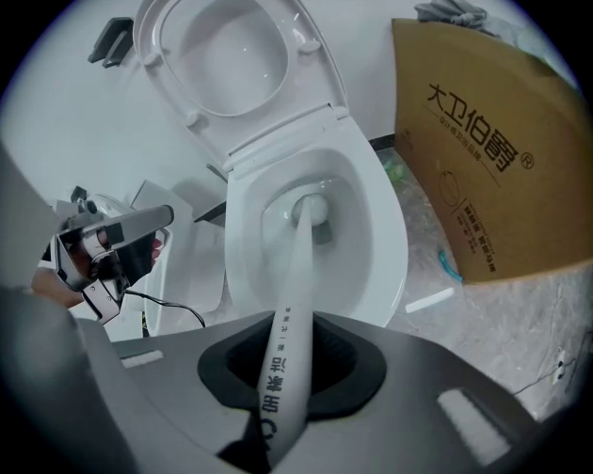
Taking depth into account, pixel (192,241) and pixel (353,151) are 842 millimetres apart.
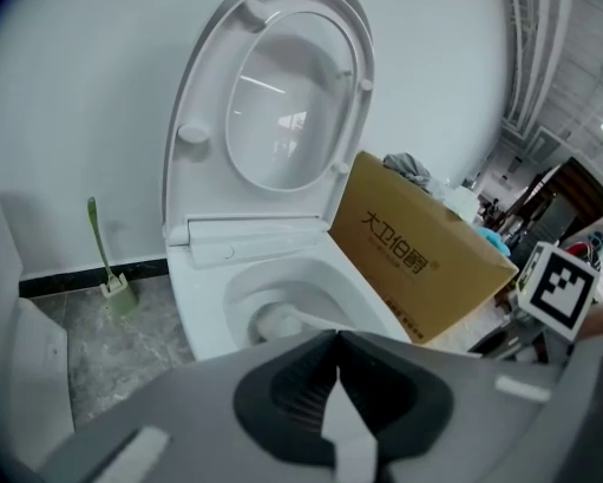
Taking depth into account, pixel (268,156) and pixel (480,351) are 483 millimetres apart.
